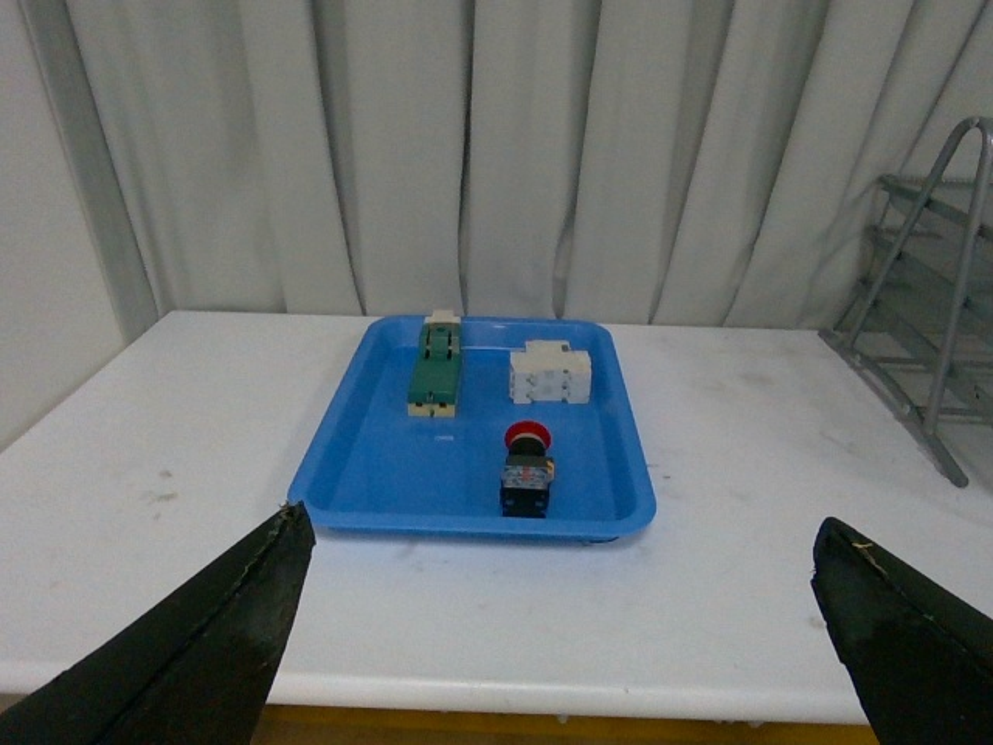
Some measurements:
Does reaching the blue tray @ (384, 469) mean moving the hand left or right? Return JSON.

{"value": "left"}

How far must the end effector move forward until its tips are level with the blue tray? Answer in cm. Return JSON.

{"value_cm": 33.3}

